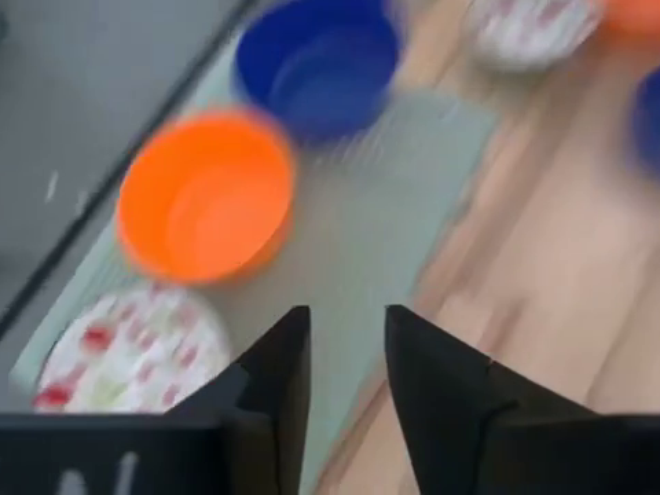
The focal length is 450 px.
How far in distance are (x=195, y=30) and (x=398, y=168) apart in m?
1.82

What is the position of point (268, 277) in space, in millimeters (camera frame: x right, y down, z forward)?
(-41, 20, 294)

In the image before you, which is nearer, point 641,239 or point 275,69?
point 275,69

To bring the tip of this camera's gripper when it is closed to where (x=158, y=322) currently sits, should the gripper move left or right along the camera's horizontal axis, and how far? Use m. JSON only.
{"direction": "left", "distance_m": 0.105}

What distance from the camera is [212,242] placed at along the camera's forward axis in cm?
29.8

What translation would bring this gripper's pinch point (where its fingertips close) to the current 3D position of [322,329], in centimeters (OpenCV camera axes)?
(-1.0, 3.0, 16.5)

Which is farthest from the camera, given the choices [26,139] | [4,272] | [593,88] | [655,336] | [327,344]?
[26,139]

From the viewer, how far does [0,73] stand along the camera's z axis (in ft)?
6.37

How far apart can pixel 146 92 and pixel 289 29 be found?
1.63m

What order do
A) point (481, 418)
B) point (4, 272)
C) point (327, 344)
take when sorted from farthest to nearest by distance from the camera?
point (4, 272) → point (327, 344) → point (481, 418)

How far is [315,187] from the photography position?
1.019 ft

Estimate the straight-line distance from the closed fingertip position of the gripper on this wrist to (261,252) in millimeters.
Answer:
169

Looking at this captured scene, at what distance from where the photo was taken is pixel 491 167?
45.7 cm

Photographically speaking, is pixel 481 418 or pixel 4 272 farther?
pixel 4 272

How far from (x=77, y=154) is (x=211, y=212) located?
1682 mm

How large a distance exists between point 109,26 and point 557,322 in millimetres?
2189

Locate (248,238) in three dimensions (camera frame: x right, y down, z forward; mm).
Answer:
(-55, -6, 293)

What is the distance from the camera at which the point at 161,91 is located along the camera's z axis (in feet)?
5.63

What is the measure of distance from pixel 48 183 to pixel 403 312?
1932 millimetres

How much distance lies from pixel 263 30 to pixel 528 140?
0.943 feet

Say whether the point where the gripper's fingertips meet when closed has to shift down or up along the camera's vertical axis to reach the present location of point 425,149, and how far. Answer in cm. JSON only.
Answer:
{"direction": "up", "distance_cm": 8.7}

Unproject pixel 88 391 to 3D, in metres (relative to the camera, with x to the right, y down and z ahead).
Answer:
(-0.139, 0.083, 0.247)

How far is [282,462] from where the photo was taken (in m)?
0.07

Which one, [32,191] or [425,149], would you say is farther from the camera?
[32,191]

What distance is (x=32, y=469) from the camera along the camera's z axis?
3.4cm

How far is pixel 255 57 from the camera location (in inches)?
13.07

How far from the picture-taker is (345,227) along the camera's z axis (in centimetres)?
29.6
